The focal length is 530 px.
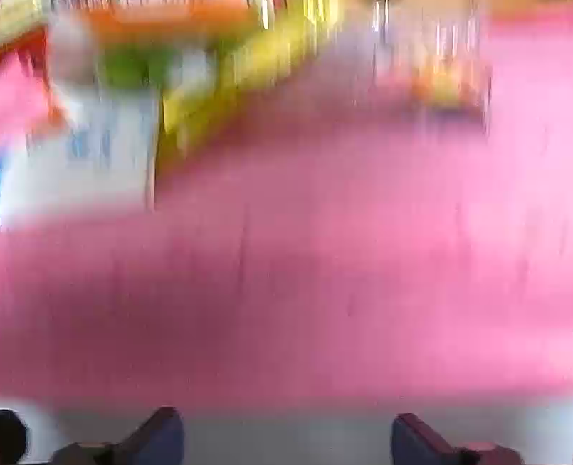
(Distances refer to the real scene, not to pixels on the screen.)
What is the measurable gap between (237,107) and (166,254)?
0.353 feet

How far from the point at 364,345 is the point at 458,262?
0.048 meters

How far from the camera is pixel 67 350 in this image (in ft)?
0.761

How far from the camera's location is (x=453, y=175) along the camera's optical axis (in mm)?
220

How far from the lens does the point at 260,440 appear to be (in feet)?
0.865

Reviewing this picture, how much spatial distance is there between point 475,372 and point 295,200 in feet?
0.328

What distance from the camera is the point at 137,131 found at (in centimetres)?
27.2

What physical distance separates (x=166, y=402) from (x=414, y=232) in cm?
13.2

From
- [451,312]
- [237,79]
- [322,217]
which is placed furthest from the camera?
[237,79]

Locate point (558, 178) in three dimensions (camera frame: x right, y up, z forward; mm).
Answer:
(114, 26, 203)

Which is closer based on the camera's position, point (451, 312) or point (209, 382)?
point (451, 312)

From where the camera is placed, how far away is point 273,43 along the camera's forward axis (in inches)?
10.71

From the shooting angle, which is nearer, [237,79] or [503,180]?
[503,180]

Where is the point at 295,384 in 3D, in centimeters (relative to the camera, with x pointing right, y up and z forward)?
(0.4, -6.0, 20.6)

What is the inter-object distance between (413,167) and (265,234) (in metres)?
0.081

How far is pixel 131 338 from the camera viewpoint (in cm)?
22.0

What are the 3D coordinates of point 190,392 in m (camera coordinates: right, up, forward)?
(-0.042, -0.069, 0.221)

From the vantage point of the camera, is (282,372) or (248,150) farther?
(248,150)

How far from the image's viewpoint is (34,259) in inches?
9.00

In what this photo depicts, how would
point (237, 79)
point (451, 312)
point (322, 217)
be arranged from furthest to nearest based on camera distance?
point (237, 79) → point (322, 217) → point (451, 312)

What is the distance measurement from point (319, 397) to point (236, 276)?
5.9 centimetres

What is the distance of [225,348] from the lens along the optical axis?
0.686 feet

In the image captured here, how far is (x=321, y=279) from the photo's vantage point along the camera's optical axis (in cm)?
19.0
